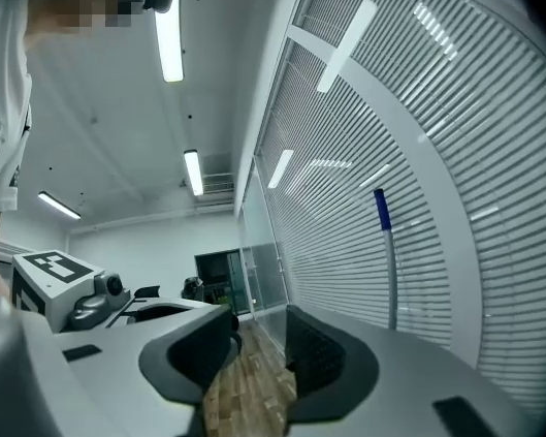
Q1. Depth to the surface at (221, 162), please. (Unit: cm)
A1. 350.8cm

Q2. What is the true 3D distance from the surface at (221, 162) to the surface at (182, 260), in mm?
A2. 2614mm

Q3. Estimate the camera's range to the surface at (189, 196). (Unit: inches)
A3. 149.0in

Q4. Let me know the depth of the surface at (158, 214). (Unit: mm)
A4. 3264mm

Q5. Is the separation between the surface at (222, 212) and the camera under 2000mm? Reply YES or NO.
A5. NO

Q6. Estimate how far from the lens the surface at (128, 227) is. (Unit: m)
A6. 3.100m

